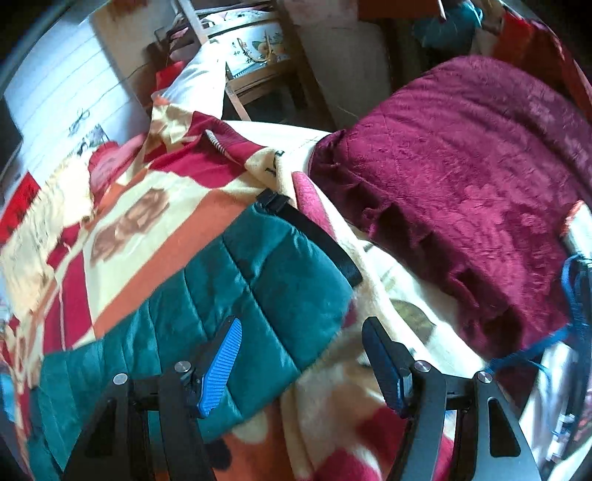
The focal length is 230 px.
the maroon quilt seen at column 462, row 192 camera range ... 16 cm.
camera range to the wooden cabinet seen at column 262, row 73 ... 58 cm.
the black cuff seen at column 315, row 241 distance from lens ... 14 cm.
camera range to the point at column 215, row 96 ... 42 cm.
